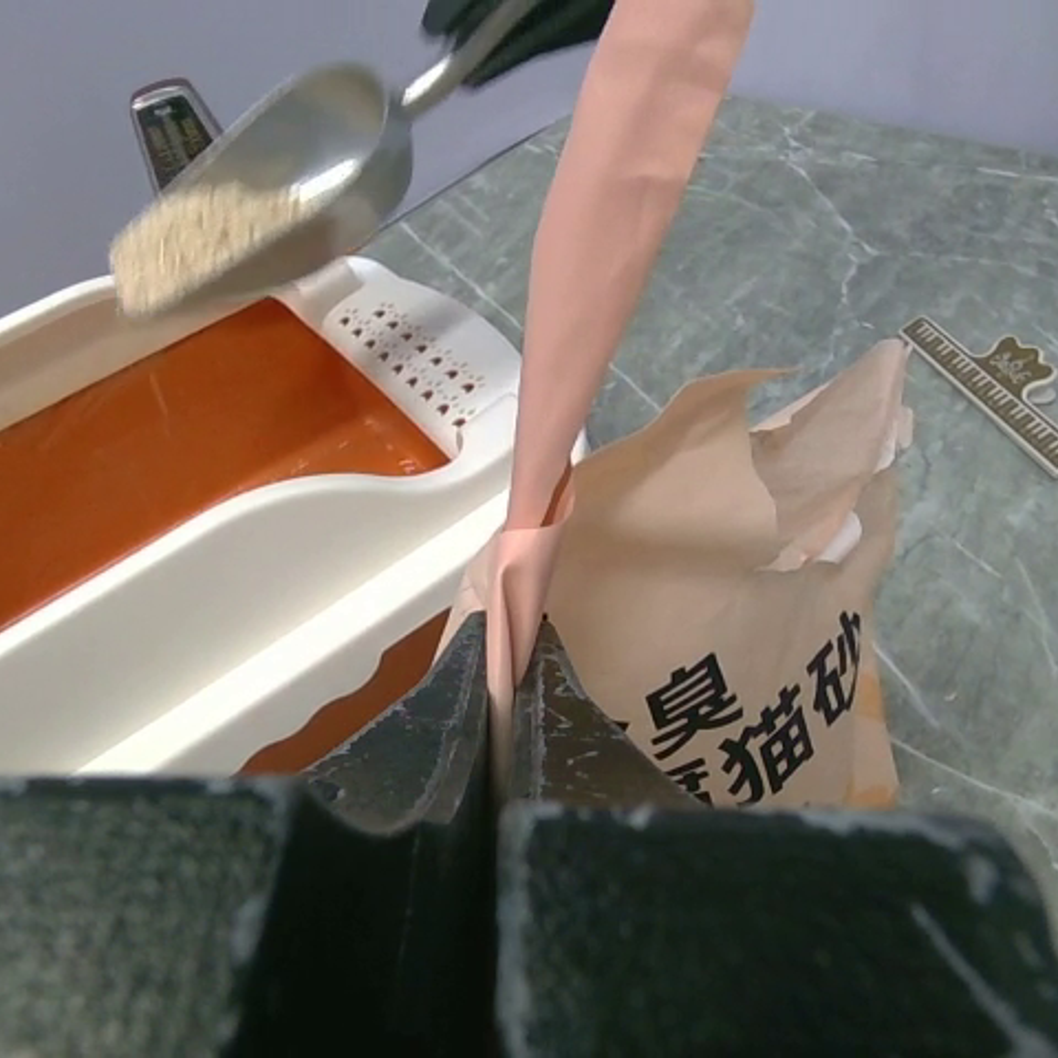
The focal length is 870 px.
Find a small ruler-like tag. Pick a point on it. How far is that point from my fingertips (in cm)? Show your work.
Where the fingertips would meet: pixel (518, 637), depth ≈ 14.9 cm
Small ruler-like tag: pixel (999, 380), depth ≈ 50.5 cm
Forward = object depth - fingertip depth = 50.5 - 14.9 = 35.6 cm
Right of the fingertips ≈ 26.9 cm
Down from the fingertips ≈ -10.9 cm
Straight-line distance = √(forward² + right² + down²) = √(35.6² + 26.9² + (-10.9)²) = 45.9 cm
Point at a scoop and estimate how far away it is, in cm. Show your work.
Location: (298, 186)
Edge pixels: (275, 91), (386, 220)
Apparent size = √((386 - 275)² + (220 - 91)²) = 170 px
Real size ≈ 7.0 cm
Depth = focal length · real size / apparent size = 870 · 7.0 / 170 = 35.8 cm
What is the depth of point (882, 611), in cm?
42.7
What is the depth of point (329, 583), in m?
0.338
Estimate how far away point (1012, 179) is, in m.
0.662
